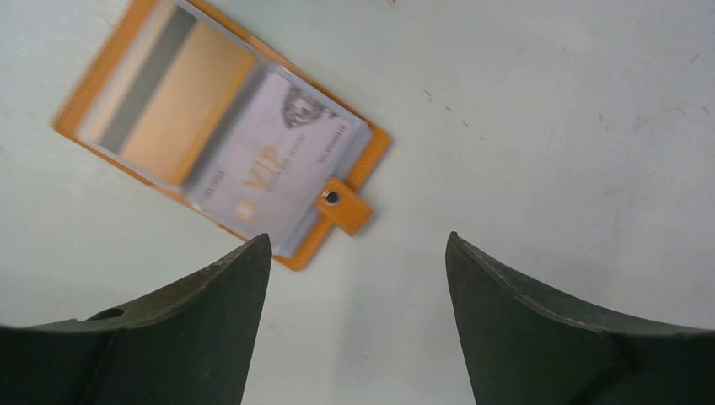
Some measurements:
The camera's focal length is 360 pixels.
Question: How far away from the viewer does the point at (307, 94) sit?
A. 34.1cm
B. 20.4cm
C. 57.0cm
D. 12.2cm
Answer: B

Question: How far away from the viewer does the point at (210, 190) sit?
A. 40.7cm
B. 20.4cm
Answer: B

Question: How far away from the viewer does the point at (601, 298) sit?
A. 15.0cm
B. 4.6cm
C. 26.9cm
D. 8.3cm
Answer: C

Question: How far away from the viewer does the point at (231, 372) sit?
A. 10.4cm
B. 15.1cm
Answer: A

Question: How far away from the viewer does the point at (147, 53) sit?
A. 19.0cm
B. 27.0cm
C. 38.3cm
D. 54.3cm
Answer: A

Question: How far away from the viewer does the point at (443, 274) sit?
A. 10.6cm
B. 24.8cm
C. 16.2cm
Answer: B

